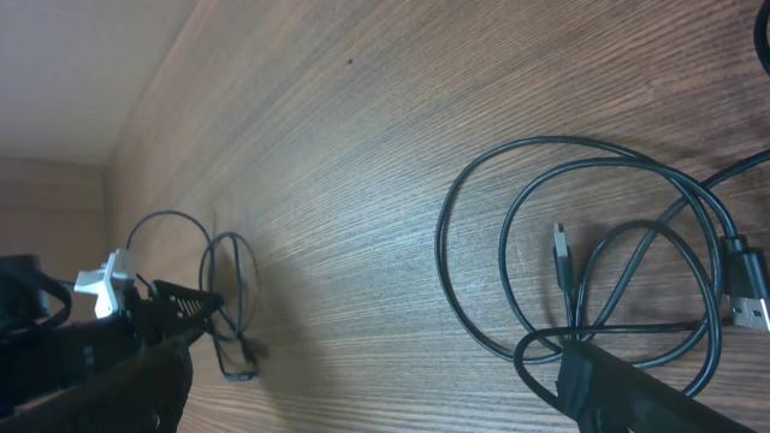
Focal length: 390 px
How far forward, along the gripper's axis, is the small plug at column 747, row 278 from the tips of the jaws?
4.4 cm
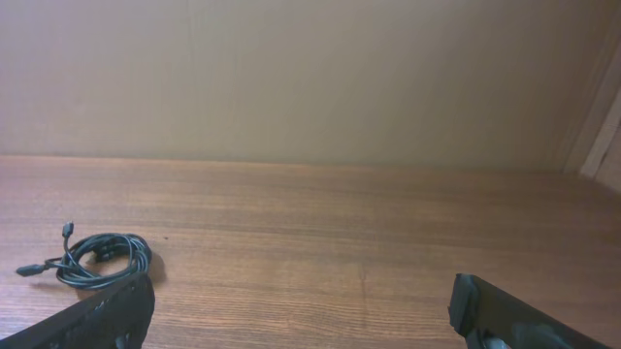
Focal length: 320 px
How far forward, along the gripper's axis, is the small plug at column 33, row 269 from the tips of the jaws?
19.0 cm
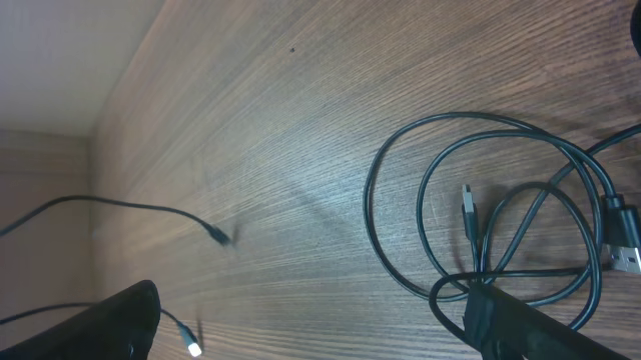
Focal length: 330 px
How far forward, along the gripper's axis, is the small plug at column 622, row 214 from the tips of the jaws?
4.7 cm
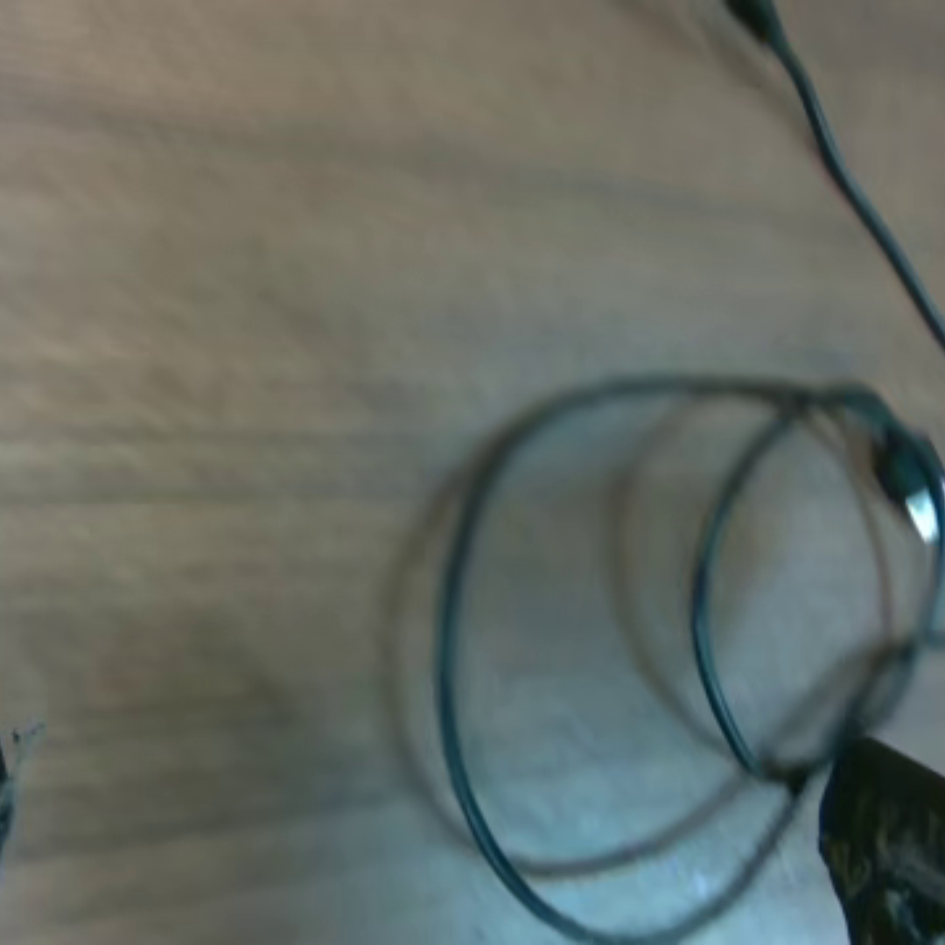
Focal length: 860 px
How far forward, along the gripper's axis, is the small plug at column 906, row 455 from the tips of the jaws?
14.9 cm
